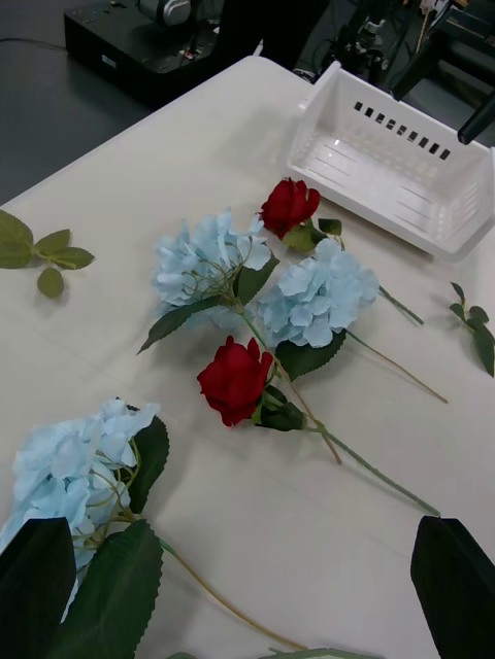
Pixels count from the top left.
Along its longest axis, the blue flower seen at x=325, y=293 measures 14.9cm.
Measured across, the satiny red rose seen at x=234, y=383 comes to 5.9cm.
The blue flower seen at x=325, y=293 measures 9.5cm across.
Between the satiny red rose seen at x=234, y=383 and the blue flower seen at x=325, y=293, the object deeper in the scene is the blue flower.
